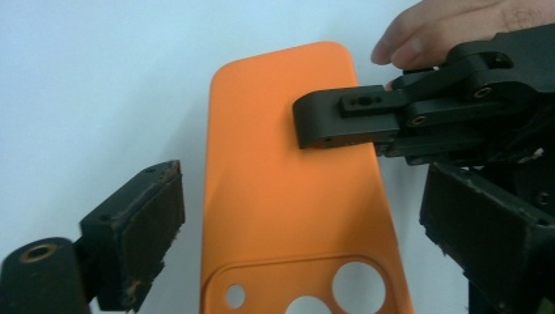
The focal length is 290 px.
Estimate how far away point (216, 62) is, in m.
0.267
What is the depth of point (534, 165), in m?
0.132
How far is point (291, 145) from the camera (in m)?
0.125
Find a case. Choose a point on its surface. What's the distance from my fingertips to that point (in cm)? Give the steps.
Where the fingertips would meet: at (301, 176), depth ≈ 11.4 cm
Case: at (295, 196), depth ≈ 11.7 cm
Ahead = object depth − fingertip depth = 11.7 − 11.4 = 0.3 cm
Right of the fingertips ≈ -0.2 cm
Down from the fingertips ≈ 0.9 cm
Total distance = √(ahead² + right² + down²) = √(0.3² + (-0.2)² + 0.9²) = 1.0 cm
